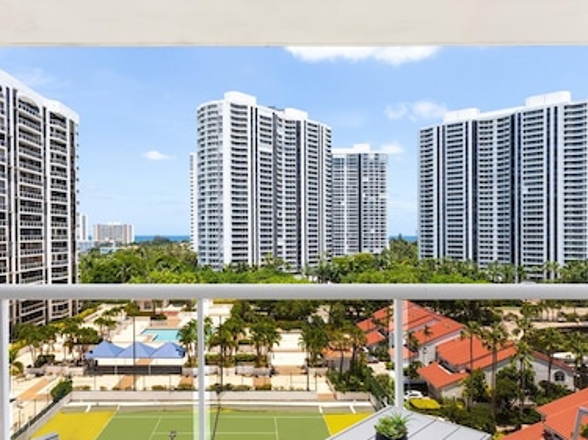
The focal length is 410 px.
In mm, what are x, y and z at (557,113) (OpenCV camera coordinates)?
(6693, -2690, 10376)

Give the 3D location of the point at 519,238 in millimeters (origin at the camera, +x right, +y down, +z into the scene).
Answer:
(5256, 451, 9409)

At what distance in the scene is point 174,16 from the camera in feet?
9.30

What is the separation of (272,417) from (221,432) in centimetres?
37

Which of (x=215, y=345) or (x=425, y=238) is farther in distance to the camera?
(x=425, y=238)

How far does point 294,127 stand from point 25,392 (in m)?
11.9

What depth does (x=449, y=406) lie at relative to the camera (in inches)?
111

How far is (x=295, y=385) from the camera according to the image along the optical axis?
3013mm

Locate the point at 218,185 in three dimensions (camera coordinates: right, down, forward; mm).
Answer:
(-2183, -984, 11961)

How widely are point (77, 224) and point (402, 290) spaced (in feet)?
26.0

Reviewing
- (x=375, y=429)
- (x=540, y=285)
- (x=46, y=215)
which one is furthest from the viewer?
(x=46, y=215)

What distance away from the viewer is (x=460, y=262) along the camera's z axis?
9214 millimetres

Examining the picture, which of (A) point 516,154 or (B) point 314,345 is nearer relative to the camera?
(B) point 314,345

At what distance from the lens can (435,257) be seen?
32.1 ft

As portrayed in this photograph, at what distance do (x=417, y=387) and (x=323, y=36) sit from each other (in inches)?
103

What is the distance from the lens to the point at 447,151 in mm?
12571

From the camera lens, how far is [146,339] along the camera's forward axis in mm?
2870

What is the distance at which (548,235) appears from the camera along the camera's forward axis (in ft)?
28.5

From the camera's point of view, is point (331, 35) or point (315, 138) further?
point (315, 138)

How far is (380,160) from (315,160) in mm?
2491

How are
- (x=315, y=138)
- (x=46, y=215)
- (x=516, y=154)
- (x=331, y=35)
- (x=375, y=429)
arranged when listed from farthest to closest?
(x=315, y=138) > (x=516, y=154) > (x=46, y=215) > (x=331, y=35) > (x=375, y=429)

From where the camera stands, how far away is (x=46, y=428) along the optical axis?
2.78 metres

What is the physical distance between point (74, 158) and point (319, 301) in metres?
9.85
